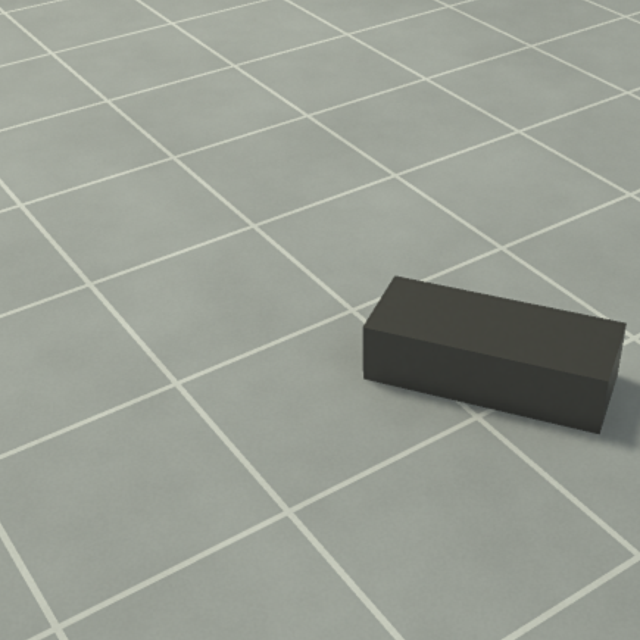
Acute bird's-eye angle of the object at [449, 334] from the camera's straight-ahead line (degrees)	66
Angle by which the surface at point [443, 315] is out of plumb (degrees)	90
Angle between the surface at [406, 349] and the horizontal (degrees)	90
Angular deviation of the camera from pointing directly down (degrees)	53
